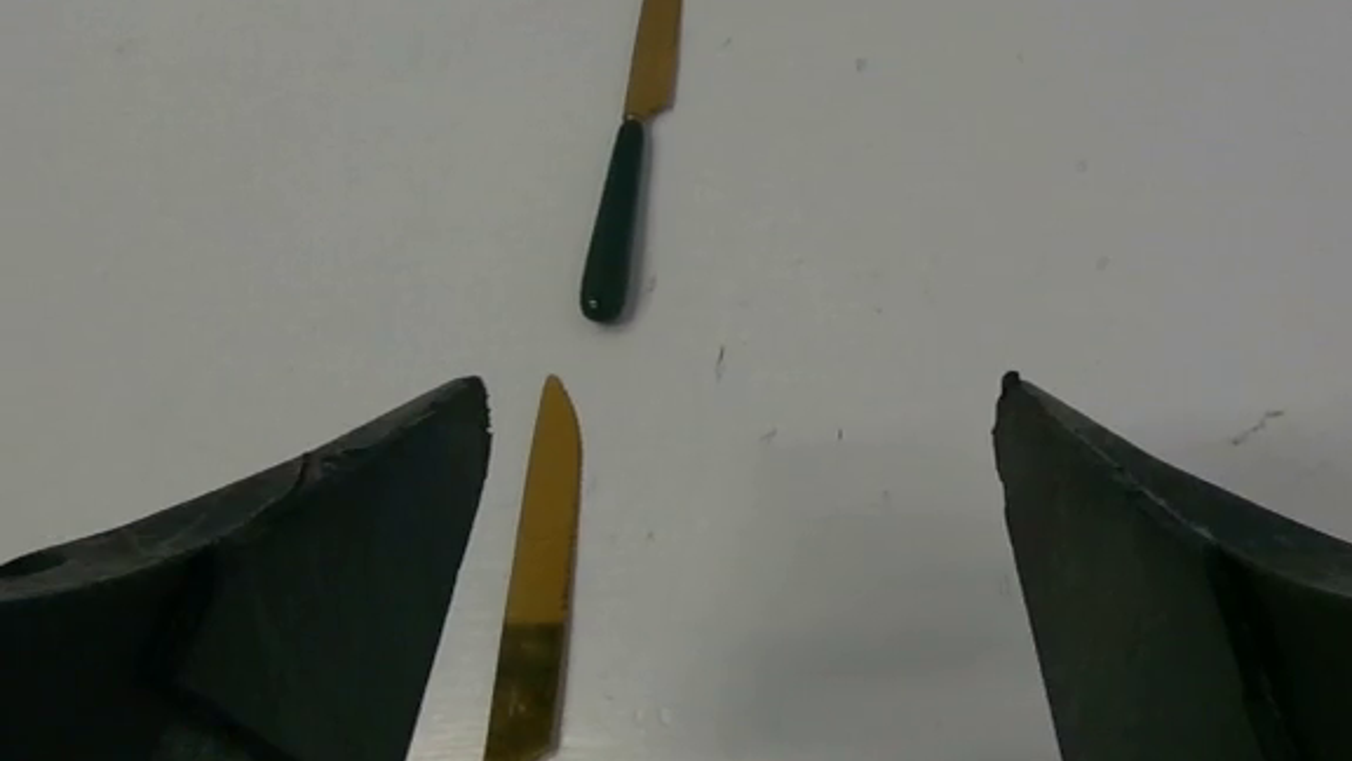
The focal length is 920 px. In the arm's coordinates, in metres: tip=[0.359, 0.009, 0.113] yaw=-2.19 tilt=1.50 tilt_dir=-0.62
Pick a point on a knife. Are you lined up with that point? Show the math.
Knife: at (533, 632)
Where the gripper would land if lowered straight down: (795, 602)
Offset right in the image ≈ -0.067 m
Offset up in the image ≈ -0.007 m
Image right, in the arm's axes = (cos(yaw), sin(yaw)) = (cos(-2.19), sin(-2.19)) = (-0.580, -0.814)
Image up, in the arm's axes = (-sin(yaw), cos(yaw)) = (0.814, -0.580)
Move = offset right × image right + offset up × image up = -0.067 × (-0.580, -0.814) + (-0.007) × (0.814, -0.580) = (0.033, 0.059) m
New position = tip + move = (0.359, 0.009) + (0.033, 0.059) = (0.392, 0.068) m
Length of the move = √(0.033² + 0.059²) = 0.068 m
Lined up (within 0.02 m)? 0.068 ≥ 0.02, so no
